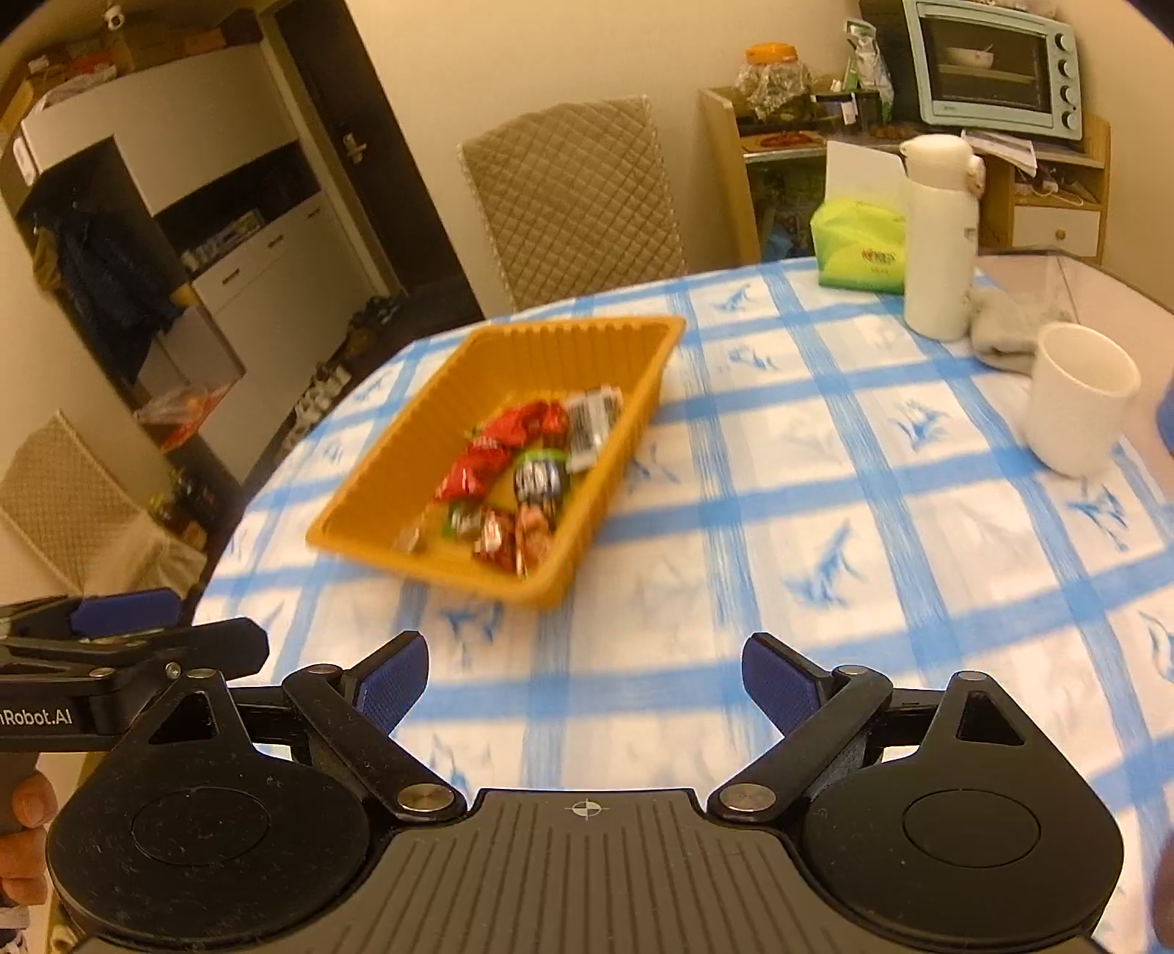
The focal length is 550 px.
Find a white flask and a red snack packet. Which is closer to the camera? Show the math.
White flask: pixel (947, 177), depth ≈ 30.2 cm
Red snack packet: pixel (470, 478), depth ≈ 40.8 cm
Depths: 30.2 < 40.8
Closer to the camera: white flask
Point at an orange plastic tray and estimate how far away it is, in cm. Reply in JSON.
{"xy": [503, 365], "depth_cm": 51.3}
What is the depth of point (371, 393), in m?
0.639
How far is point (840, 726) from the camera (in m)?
0.071
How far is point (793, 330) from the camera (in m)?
0.477
